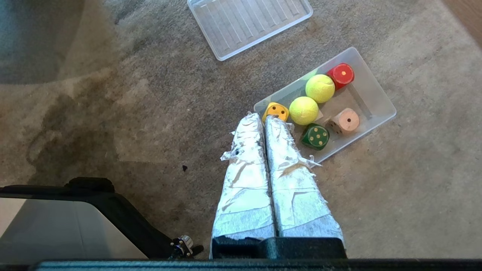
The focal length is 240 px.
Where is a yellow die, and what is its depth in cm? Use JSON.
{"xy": [281, 109], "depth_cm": 54.7}
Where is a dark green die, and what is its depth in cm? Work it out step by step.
Location: (315, 137)
Edge pixels: (304, 131), (327, 142)
Apparent size = √((327 − 304)² + (142 − 131)²) = 25 px
Physical size ≈ 5.7 cm
Distance = focal length × physical size / apparent size = 240 × 5.7 / 25 = 54.7 cm
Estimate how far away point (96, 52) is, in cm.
61.1
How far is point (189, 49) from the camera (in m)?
0.611
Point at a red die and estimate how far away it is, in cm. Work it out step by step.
Location: (342, 74)
Edge pixels: (336, 66), (347, 84)
Apparent size = √((347 − 336)² + (84 − 66)²) = 21 px
Physical size ≈ 4.9 cm
Distance = focal length × physical size / apparent size = 240 × 4.9 / 21 = 56.0 cm
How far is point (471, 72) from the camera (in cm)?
61.7
